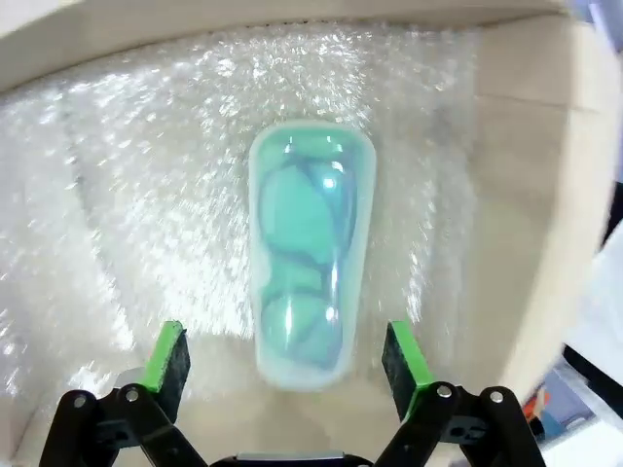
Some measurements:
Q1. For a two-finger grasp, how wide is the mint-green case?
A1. about 62 millimetres

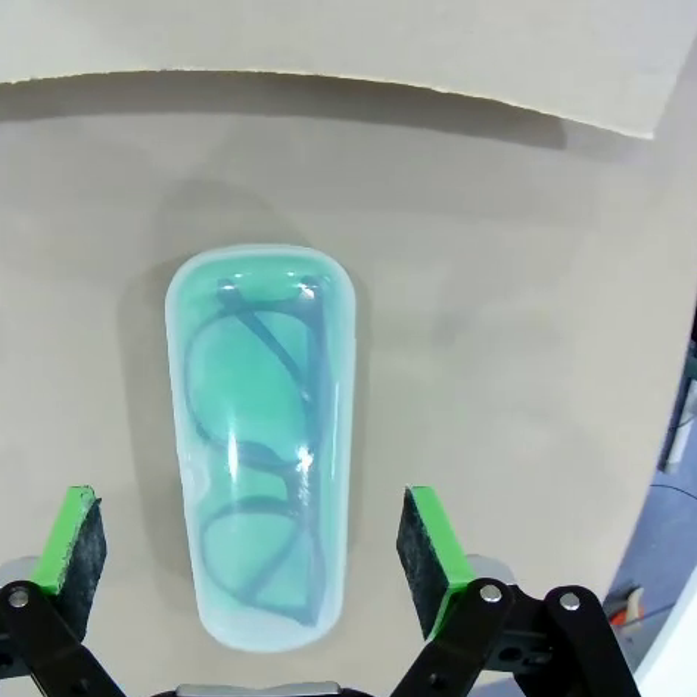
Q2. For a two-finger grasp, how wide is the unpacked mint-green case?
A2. about 67 millimetres

